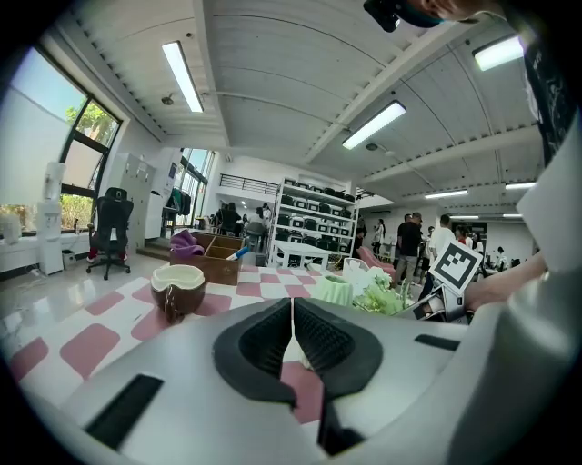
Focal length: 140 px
Does point (167, 215) or point (185, 147) sit farther from the camera?
point (167, 215)
Point to a small pale green ribbed vase.
(334, 291)
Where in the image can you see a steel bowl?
I'd need a view that shows the steel bowl, and this one doesn't.
Measure the straight-line distance from point (255, 251) to point (302, 160).
2.7 m
